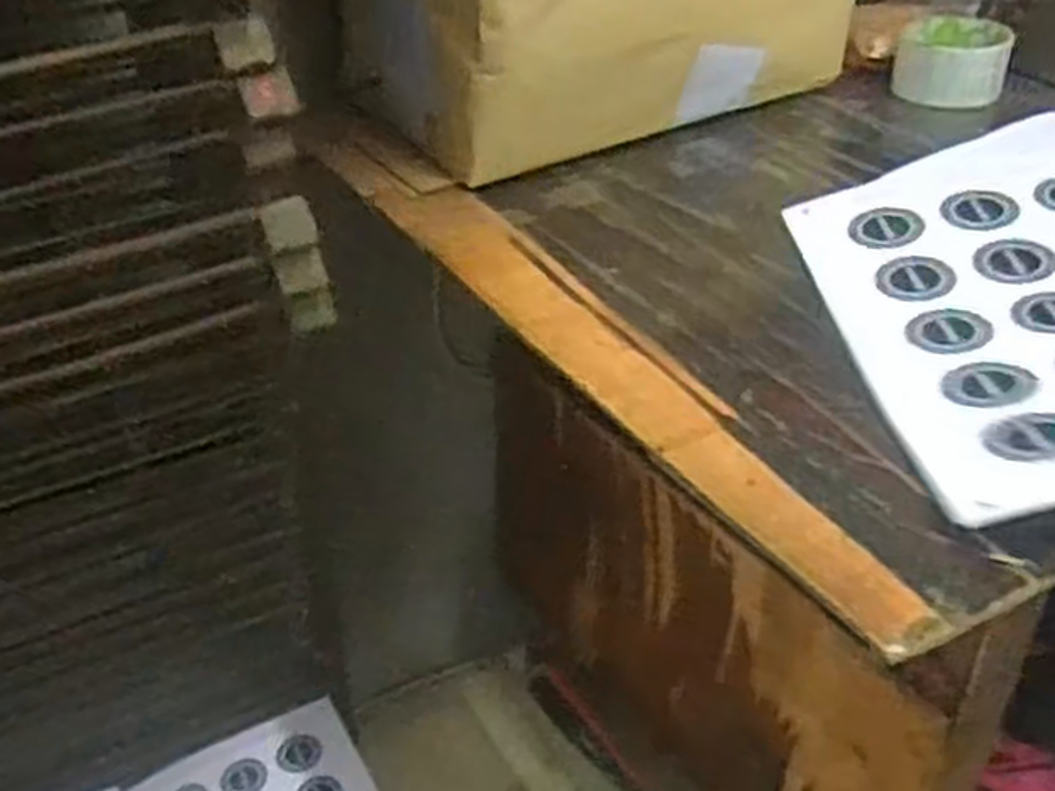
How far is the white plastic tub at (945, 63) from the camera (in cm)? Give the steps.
Edges: (892, 60), (1010, 60)
Actual size ≈ 9.3 cm
Apparent size = 1010 − 892 = 118 px
Focal length ≈ 1100 px
Distance = focal length × actual size ÷ apparent size = 1100 × 9.3 ÷ 118 = 86.7 cm
